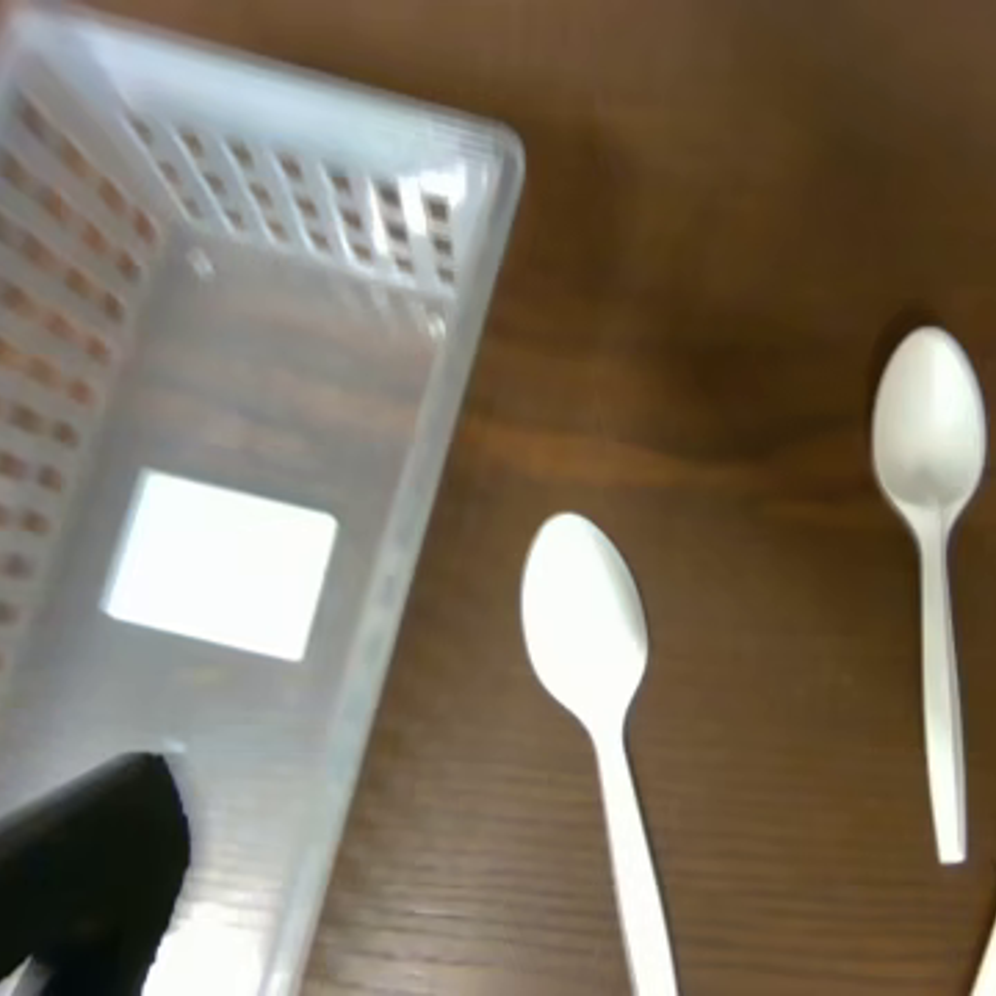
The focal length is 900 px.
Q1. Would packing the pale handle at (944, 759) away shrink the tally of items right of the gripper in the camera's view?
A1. Yes.

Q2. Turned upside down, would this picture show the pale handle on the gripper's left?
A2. Yes.

